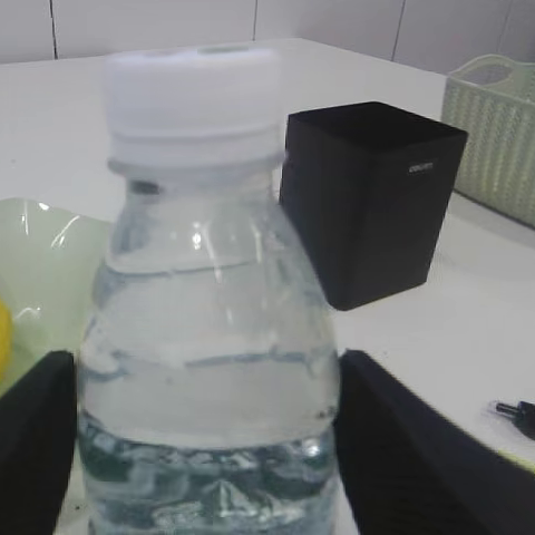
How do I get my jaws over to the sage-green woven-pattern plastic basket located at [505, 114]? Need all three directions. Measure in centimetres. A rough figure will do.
Right: 22 cm; up: 2 cm; forward: 32 cm.
